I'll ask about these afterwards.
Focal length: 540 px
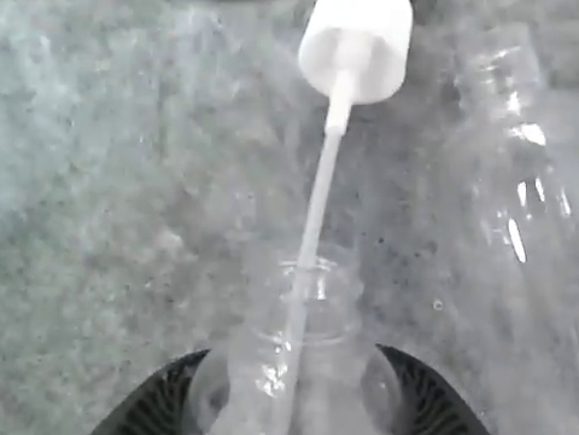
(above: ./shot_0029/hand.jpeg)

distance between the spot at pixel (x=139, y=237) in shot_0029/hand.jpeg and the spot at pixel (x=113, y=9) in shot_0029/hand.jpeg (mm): 59
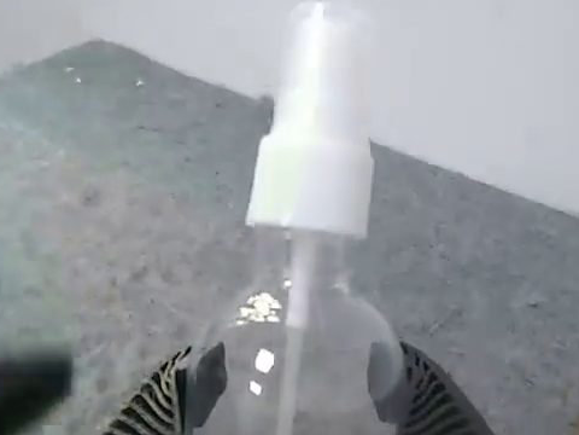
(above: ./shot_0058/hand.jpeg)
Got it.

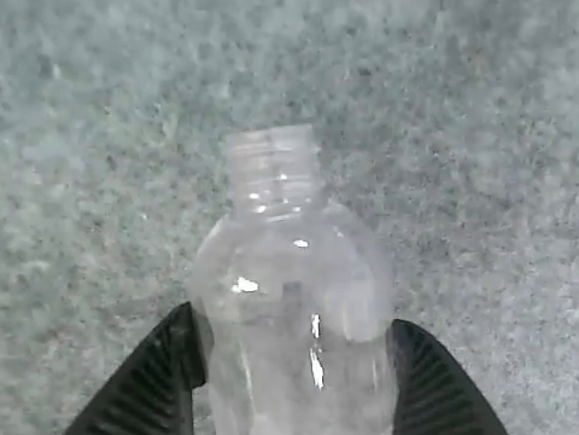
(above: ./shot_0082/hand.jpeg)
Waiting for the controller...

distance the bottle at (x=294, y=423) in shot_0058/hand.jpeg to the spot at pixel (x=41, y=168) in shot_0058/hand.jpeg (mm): 430
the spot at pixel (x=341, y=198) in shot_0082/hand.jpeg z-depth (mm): 152
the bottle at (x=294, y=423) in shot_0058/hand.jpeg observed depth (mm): 102
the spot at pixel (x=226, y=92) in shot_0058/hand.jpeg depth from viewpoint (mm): 588
